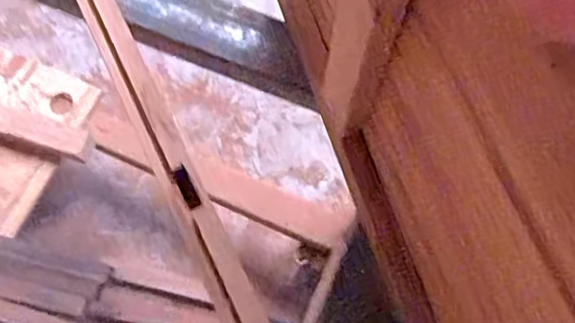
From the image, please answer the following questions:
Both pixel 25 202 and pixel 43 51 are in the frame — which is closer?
pixel 25 202

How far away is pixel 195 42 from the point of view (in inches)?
19.78

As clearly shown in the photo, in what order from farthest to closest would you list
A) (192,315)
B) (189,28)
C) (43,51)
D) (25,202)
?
(43,51), (192,315), (25,202), (189,28)

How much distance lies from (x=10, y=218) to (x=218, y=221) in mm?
424

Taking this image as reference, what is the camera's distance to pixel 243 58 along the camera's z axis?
503 millimetres

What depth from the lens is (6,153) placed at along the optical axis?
994mm

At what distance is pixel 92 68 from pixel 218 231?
17.27 inches

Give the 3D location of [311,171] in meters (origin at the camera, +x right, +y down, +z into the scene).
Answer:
(0.047, 0.020, 1.197)

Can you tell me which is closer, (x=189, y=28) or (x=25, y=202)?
(x=189, y=28)

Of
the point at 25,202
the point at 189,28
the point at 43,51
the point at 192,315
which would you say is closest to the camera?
the point at 189,28

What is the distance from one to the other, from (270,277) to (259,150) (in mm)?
252

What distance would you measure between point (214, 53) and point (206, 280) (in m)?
0.695

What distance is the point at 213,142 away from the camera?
1.214 metres

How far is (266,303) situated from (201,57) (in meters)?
0.729

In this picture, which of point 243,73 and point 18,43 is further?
point 18,43

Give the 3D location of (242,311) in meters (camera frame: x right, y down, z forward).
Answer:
(-0.087, 0.283, 1.139)

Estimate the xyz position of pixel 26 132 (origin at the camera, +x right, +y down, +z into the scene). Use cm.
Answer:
(-44.1, -4.8, 97.8)

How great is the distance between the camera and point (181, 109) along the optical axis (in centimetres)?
123.1

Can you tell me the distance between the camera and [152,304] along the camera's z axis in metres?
1.081

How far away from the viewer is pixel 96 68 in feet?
4.065

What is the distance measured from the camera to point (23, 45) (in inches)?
47.45

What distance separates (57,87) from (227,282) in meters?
0.489

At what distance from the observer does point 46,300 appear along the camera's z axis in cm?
92.0
